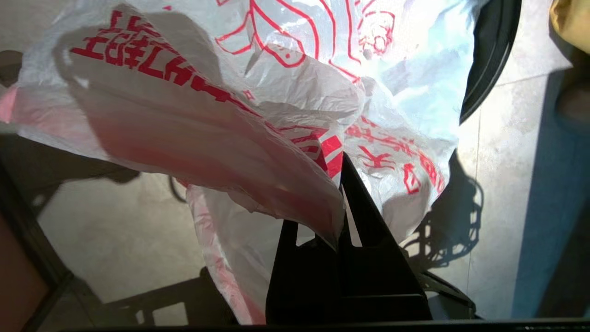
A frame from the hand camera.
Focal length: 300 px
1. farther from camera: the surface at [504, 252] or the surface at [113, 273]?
surface at [504, 252]
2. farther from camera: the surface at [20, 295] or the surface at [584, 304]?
surface at [584, 304]
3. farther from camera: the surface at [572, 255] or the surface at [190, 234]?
surface at [572, 255]
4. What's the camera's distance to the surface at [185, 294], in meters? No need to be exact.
0.65
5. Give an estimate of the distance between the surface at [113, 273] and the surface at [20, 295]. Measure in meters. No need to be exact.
0.14
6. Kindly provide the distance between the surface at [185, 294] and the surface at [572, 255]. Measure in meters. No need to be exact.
1.12
